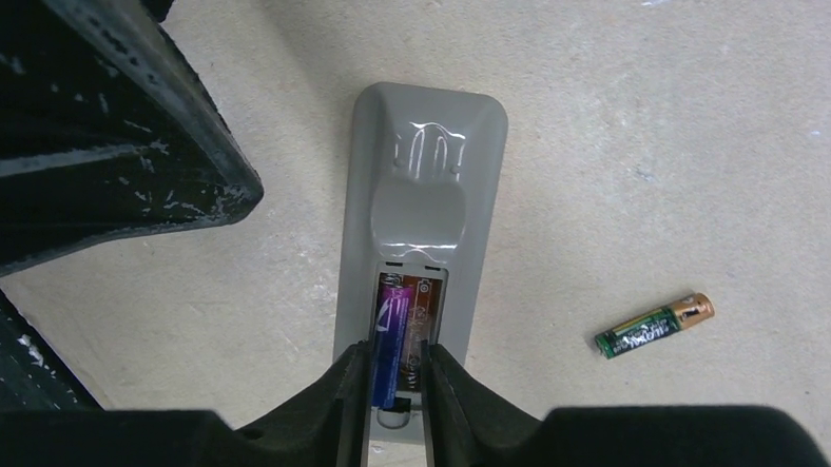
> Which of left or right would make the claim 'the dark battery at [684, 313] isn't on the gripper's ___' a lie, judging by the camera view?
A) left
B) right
B) right
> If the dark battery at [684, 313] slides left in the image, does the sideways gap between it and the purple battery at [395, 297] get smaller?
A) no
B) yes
B) yes
